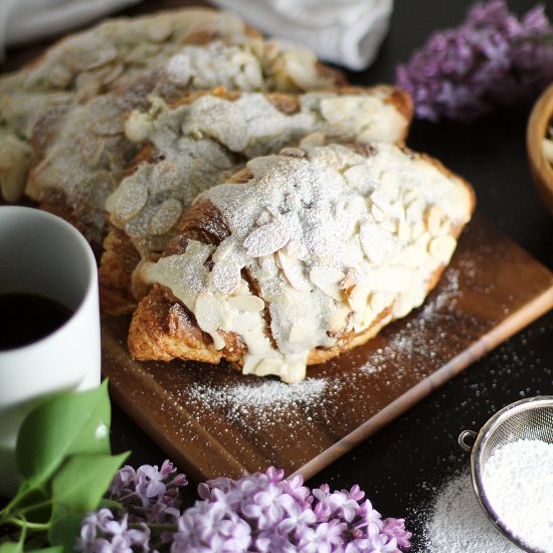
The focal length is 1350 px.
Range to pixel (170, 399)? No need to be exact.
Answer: 24 inches
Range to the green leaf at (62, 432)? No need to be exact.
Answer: 20 inches
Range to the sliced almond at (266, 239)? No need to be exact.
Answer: 23 inches
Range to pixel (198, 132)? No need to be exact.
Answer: 25 inches
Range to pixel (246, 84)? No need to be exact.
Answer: 27 inches
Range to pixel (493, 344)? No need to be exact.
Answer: 26 inches
